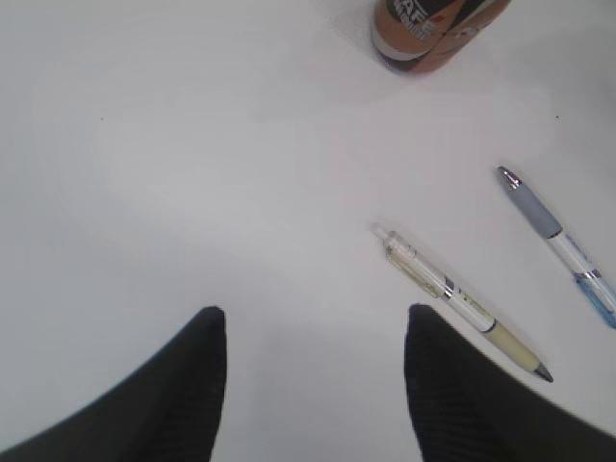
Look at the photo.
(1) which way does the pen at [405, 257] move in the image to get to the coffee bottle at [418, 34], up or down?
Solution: up
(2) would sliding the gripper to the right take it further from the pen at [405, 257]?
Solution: Nope
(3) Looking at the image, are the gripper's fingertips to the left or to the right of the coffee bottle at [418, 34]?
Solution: left
